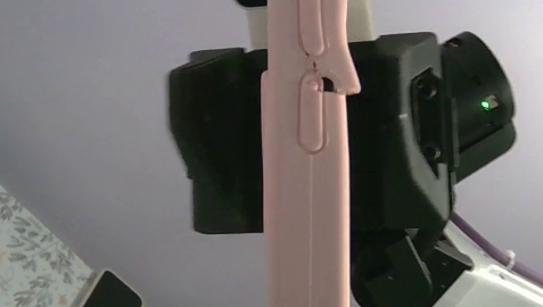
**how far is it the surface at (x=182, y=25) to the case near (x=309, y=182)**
59.9 centimeters

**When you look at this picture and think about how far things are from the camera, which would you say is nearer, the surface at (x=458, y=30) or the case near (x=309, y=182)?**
the case near (x=309, y=182)

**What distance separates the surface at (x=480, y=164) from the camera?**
27.3 centimeters

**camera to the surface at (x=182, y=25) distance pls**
63.3 centimeters

